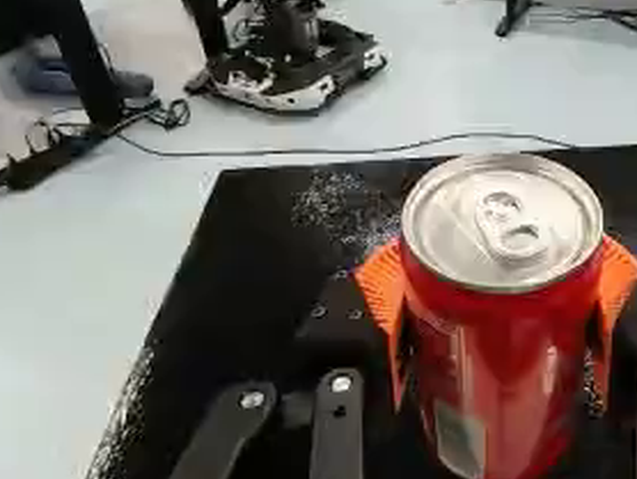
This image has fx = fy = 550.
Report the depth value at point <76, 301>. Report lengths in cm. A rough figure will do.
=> 160 cm
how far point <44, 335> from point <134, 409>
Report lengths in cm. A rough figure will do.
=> 131 cm
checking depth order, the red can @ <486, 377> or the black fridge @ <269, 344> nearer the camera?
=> the red can
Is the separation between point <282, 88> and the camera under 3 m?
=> yes
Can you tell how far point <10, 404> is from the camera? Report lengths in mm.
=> 1400 mm
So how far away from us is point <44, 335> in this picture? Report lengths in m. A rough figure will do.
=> 1.54 m
